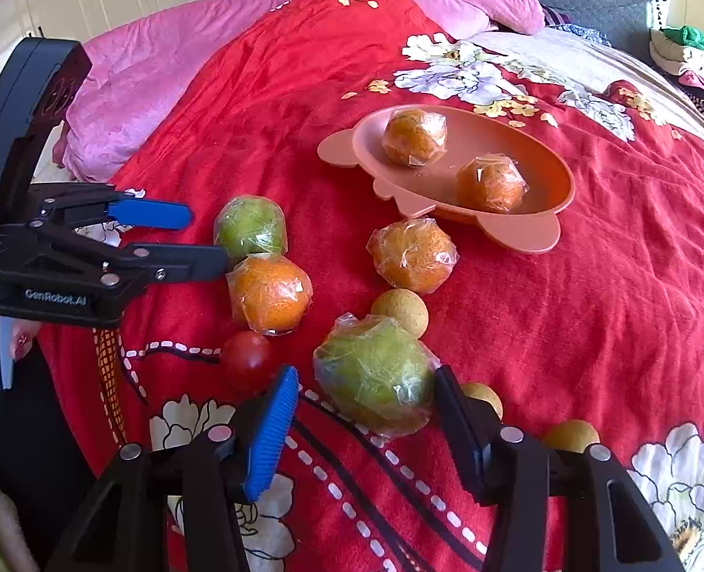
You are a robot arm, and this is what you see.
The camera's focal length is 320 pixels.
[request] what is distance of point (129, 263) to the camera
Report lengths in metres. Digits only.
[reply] 0.102
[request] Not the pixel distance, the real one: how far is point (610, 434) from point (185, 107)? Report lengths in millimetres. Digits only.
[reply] 470
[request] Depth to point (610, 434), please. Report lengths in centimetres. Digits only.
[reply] 9.1
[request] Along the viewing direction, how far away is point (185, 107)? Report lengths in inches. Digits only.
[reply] 11.9
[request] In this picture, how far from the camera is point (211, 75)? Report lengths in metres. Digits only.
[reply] 0.298
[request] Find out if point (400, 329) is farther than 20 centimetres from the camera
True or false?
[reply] false
